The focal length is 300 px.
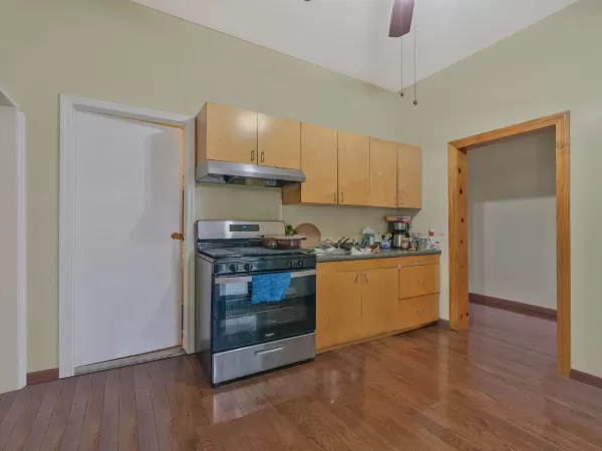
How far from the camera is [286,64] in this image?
318cm

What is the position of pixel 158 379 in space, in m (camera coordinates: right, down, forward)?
(-1.04, 1.14, 2.34)

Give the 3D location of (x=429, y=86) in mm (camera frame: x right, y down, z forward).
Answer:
(1548, -1651, 3441)

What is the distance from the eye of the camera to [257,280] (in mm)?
2298

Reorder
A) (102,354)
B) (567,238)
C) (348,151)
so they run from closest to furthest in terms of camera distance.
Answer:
(567,238), (102,354), (348,151)

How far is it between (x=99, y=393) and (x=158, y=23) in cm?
286

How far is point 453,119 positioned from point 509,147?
5.43 ft

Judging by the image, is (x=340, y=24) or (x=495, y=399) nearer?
(x=495, y=399)

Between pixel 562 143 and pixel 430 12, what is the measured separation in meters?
1.51

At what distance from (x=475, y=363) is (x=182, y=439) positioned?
7.21 feet

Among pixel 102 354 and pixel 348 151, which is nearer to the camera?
pixel 102 354

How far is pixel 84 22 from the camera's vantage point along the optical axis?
2422mm

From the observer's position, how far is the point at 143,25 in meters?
2.59

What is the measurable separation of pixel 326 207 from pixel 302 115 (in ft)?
3.38

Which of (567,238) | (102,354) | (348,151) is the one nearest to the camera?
(567,238)

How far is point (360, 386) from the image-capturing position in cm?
212

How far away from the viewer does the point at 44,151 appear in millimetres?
2337

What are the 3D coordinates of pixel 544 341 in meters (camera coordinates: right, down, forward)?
(2.46, 1.17, 2.80)

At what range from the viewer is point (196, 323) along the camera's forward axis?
2705 millimetres

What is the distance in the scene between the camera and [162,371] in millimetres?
2470

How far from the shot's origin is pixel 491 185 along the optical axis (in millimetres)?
4329

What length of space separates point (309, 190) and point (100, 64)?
189 cm

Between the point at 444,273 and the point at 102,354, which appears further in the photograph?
the point at 444,273
